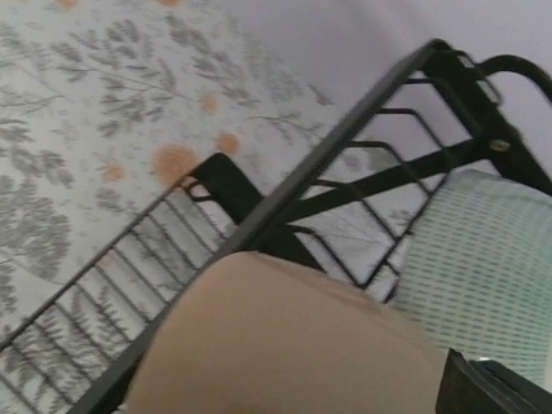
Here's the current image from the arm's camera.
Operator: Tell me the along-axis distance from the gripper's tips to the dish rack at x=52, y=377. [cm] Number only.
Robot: 20.4
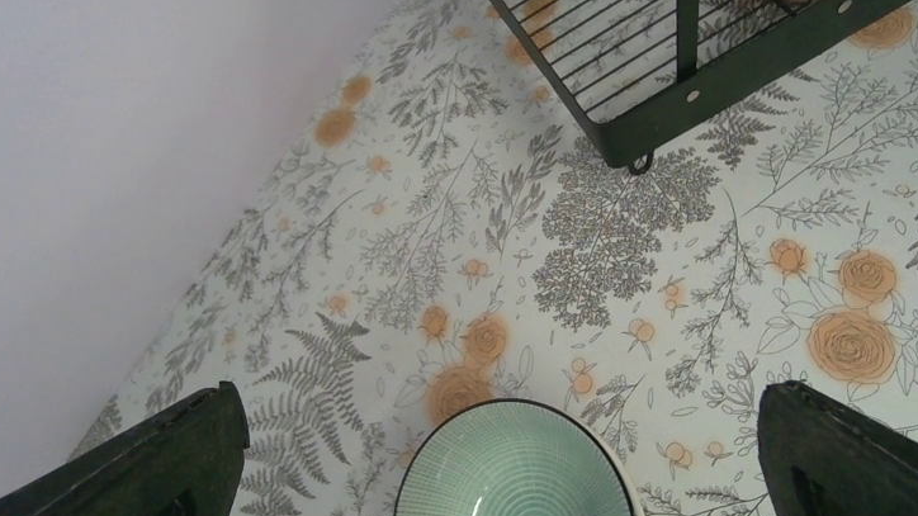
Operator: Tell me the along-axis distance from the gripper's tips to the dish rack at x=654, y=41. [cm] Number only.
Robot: 35.3
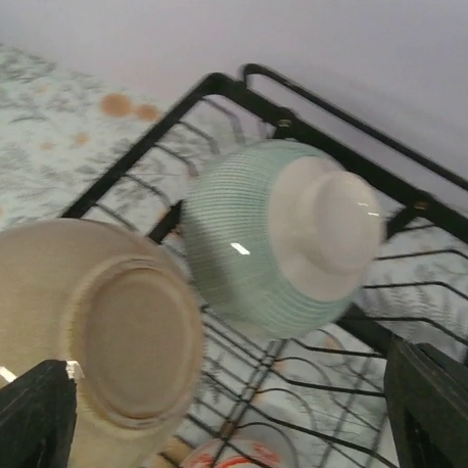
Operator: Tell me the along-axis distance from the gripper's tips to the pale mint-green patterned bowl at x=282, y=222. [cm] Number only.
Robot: 10.7
